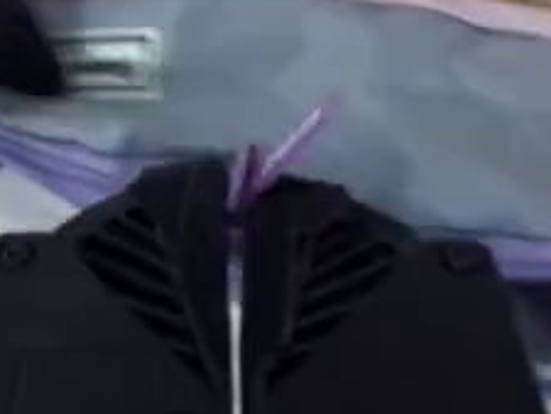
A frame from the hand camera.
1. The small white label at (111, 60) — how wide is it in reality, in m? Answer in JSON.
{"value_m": 0.019}
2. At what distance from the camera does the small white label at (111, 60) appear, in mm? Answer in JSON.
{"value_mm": 251}
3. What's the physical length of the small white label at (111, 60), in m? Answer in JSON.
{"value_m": 0.028}
